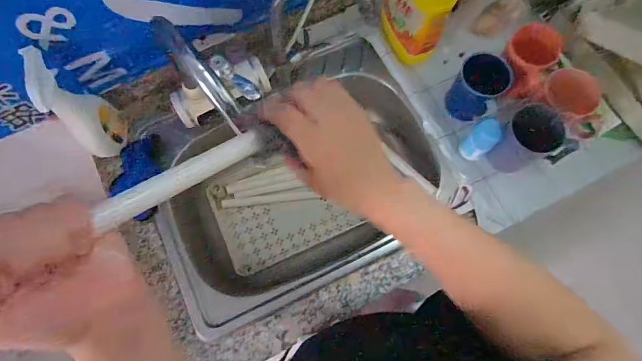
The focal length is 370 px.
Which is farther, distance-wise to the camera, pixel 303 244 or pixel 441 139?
pixel 303 244

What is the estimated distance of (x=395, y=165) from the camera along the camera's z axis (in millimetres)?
706

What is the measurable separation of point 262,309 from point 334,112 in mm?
390

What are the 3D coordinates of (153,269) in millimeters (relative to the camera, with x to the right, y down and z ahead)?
(-282, 150, 619)

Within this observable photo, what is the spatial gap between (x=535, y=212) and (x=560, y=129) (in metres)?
0.15

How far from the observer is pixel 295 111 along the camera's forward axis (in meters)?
0.73

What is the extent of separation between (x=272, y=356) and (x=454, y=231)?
0.37m

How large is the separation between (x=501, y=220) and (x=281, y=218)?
16.73 inches

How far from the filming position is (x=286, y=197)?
2.588ft

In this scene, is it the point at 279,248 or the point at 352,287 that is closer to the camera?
the point at 352,287

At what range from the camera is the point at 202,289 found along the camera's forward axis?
2.013 ft

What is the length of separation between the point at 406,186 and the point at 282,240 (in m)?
0.28

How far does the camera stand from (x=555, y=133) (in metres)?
0.62

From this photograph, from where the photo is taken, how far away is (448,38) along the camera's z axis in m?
0.69

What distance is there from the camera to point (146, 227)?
25.30 inches

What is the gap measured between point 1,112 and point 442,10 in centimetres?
71.6

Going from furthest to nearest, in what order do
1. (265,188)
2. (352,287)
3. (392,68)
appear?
(265,188) → (392,68) → (352,287)

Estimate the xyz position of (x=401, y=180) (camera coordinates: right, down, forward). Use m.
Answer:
(0.153, -0.001, 0.702)

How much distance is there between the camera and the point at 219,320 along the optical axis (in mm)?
599

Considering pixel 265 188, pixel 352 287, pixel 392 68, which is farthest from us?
pixel 265 188

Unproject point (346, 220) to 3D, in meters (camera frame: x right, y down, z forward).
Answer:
(0.053, 0.081, 0.747)

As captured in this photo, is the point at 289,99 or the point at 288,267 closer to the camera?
the point at 288,267

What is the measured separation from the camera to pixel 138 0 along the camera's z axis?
0.53m
